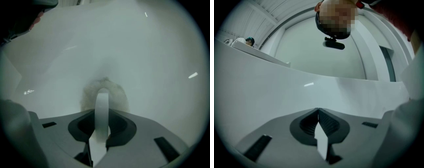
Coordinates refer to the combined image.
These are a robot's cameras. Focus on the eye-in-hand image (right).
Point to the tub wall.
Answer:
(263,88)

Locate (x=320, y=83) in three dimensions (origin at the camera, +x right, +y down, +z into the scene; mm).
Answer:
(7, -5, 306)

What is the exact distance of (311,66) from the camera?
1.912 feet

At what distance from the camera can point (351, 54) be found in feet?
1.636

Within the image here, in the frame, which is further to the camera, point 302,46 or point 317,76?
point 302,46

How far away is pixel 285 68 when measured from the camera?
0.747ft

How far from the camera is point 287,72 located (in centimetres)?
23.5

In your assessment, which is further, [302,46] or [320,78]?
[302,46]

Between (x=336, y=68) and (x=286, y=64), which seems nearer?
(x=286, y=64)

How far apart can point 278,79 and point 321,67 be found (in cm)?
45.0

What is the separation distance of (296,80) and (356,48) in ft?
2.639

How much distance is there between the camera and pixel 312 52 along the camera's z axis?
0.608 meters

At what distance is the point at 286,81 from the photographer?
23.5 centimetres

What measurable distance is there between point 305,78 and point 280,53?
107.6cm

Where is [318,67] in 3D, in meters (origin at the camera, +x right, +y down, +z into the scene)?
(-0.010, -0.194, 0.563)

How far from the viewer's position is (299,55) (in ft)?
2.144

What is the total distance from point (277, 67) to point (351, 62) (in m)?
0.672

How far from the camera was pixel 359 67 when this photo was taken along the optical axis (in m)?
0.470
